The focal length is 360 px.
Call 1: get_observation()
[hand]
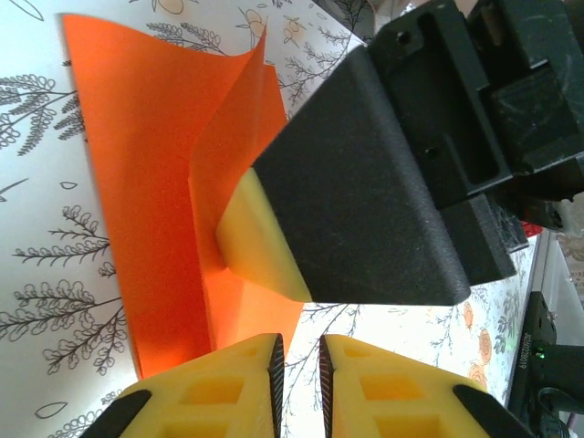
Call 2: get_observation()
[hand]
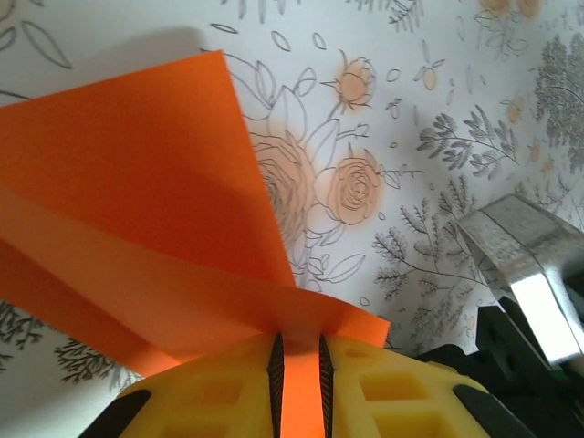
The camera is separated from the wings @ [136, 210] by 3.6 inches.
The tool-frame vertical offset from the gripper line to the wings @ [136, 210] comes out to 1.4 inches up.
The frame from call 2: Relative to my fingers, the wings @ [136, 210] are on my left.
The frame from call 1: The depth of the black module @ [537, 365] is 13.7 inches.
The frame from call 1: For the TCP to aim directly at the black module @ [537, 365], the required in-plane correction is 9.3 inches to the right and 8.2 inches down.
